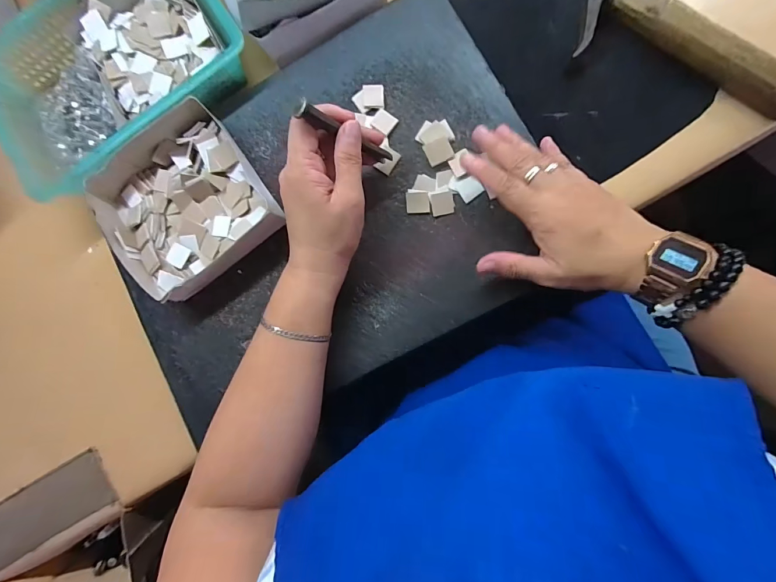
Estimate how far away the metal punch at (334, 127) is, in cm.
27.7
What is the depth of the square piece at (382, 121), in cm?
33.4
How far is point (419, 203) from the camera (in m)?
0.33
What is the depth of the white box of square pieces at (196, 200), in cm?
33.6
